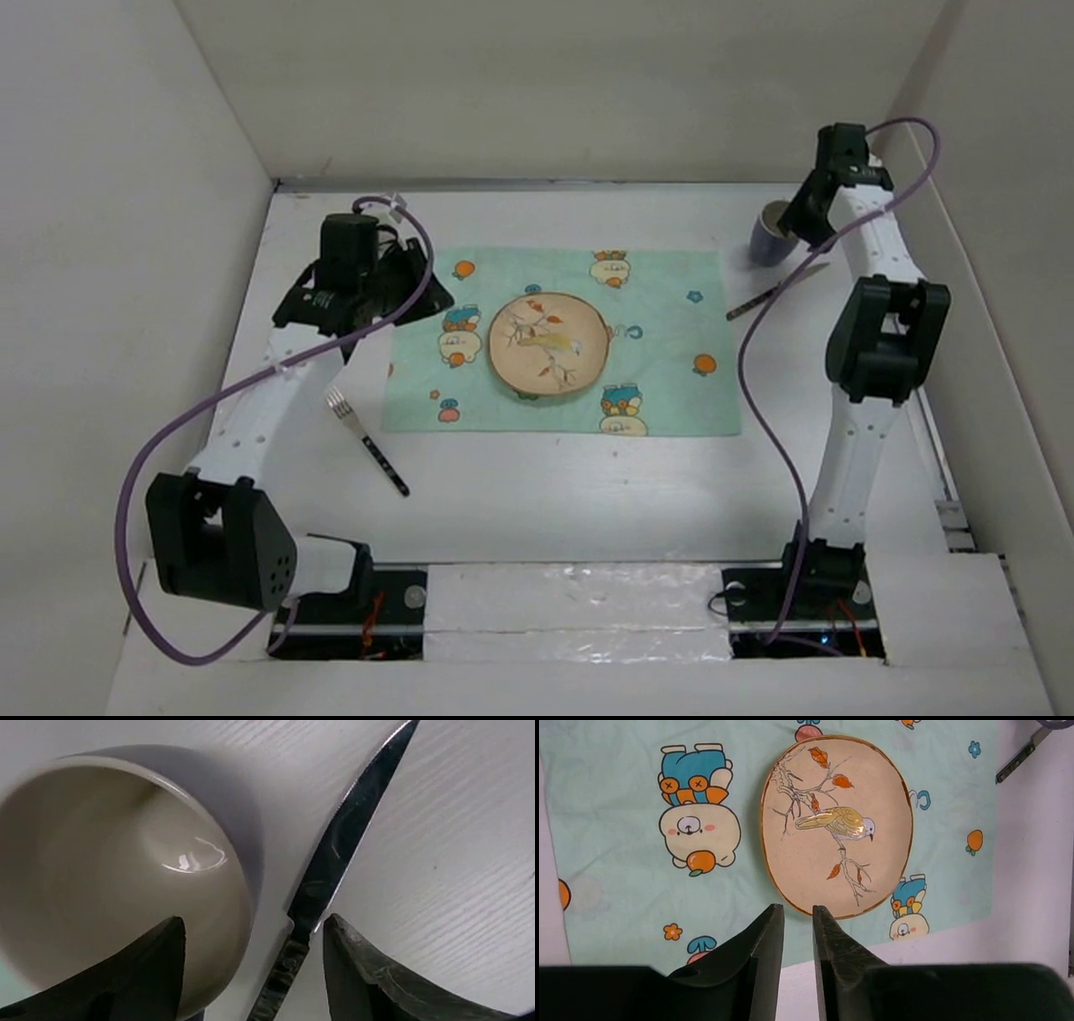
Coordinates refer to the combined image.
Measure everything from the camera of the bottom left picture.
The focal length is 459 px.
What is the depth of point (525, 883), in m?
0.222
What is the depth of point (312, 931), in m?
0.237
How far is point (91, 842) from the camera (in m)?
0.179
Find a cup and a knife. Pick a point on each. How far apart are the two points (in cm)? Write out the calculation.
Cup: at (117, 862), depth: about 19.4 cm
Knife: at (342, 862), depth: about 22.7 cm
Gap across the image: about 10.1 cm
Depth gap = 22.7 - 19.4 = 3.3 cm
Straight-line distance = sqrt(gap across the image^2 + depth gap^2) = sqrt(10.1^2 + 3.3^2) = 10.6 cm
